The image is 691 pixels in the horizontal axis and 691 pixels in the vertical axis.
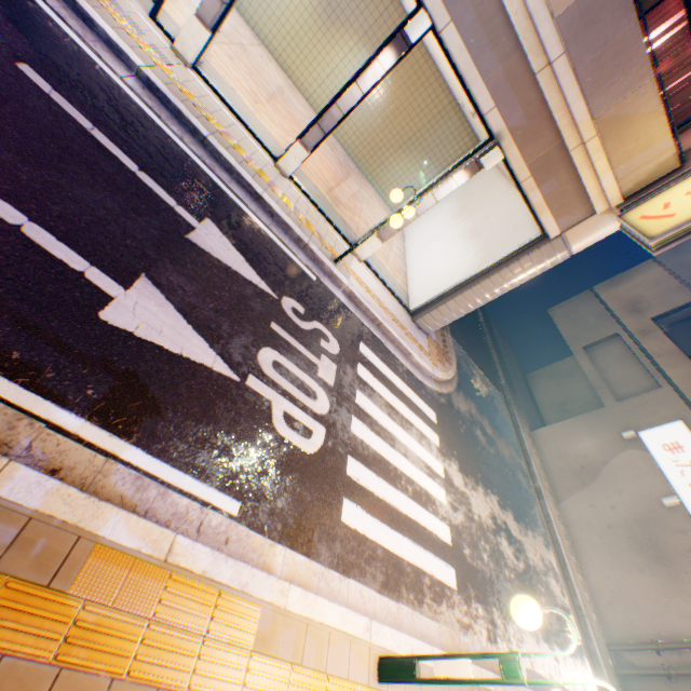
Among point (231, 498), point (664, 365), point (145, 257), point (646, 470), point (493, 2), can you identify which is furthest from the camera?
point (664, 365)

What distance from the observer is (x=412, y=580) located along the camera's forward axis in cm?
552

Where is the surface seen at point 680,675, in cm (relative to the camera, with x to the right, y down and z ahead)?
(923, 908, 952)

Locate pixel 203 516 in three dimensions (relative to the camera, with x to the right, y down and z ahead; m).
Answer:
(-1.44, 1.74, 3.51)

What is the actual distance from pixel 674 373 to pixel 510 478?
9.03 m

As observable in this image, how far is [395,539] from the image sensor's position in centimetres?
567

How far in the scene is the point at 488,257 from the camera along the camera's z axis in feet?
33.3

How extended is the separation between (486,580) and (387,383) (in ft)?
15.1

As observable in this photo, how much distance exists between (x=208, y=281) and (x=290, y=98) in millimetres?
10595

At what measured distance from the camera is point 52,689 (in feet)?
7.04

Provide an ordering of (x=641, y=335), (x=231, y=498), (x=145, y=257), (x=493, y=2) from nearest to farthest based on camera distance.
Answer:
(x=231, y=498) < (x=145, y=257) < (x=493, y=2) < (x=641, y=335)

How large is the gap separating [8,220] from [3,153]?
92 centimetres

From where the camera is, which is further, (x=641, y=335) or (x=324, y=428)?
(x=641, y=335)

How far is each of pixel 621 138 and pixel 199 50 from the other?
8.97 metres

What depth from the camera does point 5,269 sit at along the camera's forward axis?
321 cm

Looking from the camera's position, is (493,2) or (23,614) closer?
(23,614)

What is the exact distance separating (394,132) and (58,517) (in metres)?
15.8

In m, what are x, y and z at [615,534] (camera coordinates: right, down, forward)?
(9.62, 6.74, 12.29)

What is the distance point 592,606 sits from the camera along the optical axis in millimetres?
11367

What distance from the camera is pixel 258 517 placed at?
398 centimetres

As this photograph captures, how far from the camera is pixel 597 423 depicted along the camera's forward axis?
15016 mm

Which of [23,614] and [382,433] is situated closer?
[23,614]

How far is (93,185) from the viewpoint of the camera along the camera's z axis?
4.39 meters
